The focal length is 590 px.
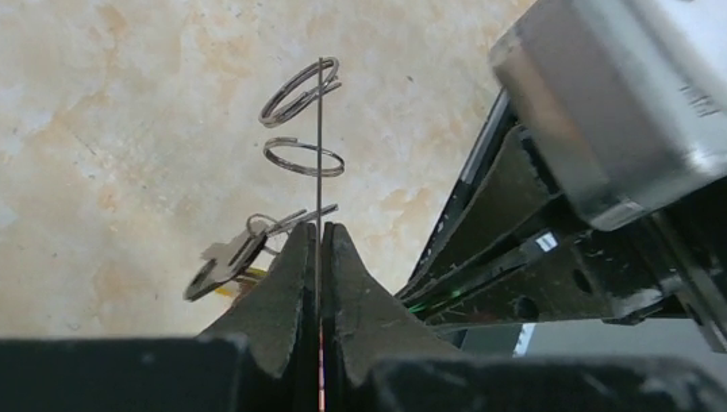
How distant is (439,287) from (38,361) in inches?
7.28

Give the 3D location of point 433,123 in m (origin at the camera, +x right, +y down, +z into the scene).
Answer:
(0.058, -0.070, 0.493)

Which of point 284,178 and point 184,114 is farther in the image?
point 284,178

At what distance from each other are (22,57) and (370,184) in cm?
24.8

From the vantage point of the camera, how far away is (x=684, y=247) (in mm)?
145

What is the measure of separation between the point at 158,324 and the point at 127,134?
0.114 metres

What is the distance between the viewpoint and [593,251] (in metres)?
0.147

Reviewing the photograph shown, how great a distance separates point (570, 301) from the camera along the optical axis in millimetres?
163

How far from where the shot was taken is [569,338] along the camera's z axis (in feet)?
1.770

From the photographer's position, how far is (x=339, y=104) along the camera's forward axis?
438 millimetres

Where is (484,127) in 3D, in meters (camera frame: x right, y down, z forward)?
(0.108, -0.071, 0.531)

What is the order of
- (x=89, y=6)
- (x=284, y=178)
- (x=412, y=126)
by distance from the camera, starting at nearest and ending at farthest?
(x=89, y=6) < (x=284, y=178) < (x=412, y=126)

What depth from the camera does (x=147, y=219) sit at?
0.341 metres

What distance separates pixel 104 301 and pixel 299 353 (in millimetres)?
285

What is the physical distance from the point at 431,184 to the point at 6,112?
1.018 ft

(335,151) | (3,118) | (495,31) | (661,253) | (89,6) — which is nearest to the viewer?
(661,253)

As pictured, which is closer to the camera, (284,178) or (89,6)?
(89,6)

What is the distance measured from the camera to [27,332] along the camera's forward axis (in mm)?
296

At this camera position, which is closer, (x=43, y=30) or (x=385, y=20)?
(x=43, y=30)

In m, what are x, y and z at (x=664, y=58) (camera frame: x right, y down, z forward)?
(0.047, -0.023, 0.094)

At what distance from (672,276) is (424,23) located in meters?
0.405

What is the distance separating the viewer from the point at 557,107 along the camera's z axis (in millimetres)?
104

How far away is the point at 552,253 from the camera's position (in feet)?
0.536
